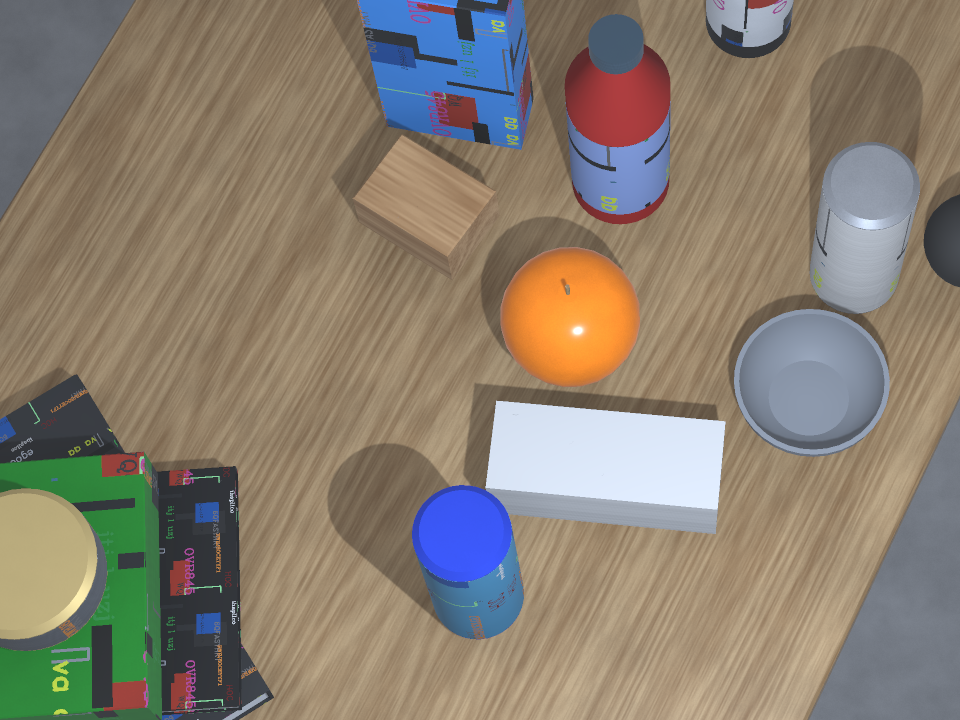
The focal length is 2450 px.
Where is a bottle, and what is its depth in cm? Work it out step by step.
Location: (618, 123)
Opposite edges: (567, 119), (669, 119)
Span in pixels = 669 − 567 = 102 px
True span ≈ 5.8 cm
Depth = focal length × true span / span in pixels = 2450 × 5.8 / 102 = 139.3 cm
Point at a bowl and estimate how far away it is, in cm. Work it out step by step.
Location: (811, 382)
Opposite edges: (758, 329), (864, 435)
Span in pixels = √((864 − 758)² + (435 − 329)²) = 150 px
True span ≈ 8.7 cm
Depth = focal length × true span / span in pixels = 2450 × 8.7 / 150 = 142.1 cm
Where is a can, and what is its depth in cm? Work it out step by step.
Location: (469, 561)
Opposite edges: (424, 577), (515, 546)
Span in pixels = √((515 − 424)² + (577 − 546)²) = 96 px
True span ≈ 5.1 cm
Depth = focal length × true span / span in pixels = 2450 × 5.1 / 96 = 130.2 cm
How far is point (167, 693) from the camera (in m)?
1.38
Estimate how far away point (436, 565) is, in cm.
128.8
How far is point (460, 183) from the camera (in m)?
1.47
